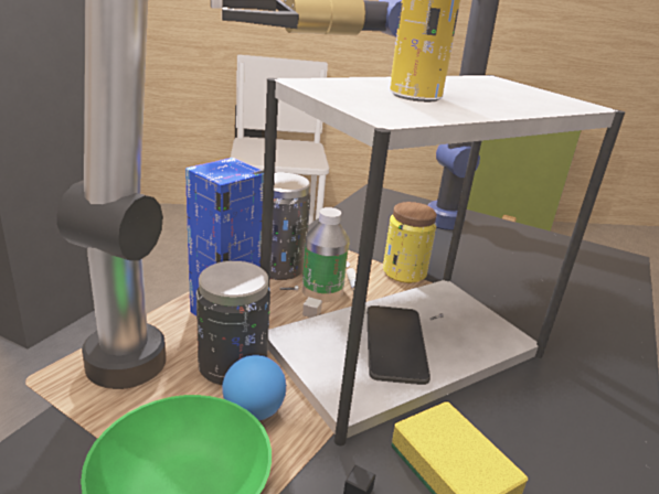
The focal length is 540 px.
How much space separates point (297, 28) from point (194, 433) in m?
0.582

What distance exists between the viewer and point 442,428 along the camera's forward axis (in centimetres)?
54.8

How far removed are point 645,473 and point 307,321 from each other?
415mm

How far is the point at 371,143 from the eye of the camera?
42.8cm

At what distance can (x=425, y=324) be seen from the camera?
0.734 meters

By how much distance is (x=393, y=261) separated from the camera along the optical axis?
2.787ft

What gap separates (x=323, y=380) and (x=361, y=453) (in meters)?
0.096

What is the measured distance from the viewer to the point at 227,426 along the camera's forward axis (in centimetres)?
53.9

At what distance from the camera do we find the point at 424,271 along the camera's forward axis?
0.858m

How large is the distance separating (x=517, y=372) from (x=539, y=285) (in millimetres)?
255

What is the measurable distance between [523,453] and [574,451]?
2.31 inches

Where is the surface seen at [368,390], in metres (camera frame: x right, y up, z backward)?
(0.043, -0.161, -0.609)

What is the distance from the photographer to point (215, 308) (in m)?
0.570

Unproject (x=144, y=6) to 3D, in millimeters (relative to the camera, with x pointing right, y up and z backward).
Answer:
(-164, 213, -484)

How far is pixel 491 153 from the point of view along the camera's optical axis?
2.740 meters

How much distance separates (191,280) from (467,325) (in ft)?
1.231

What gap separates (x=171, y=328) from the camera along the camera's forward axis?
2.319 feet

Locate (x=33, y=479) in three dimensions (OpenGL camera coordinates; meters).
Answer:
(-0.266, -0.209, -0.495)
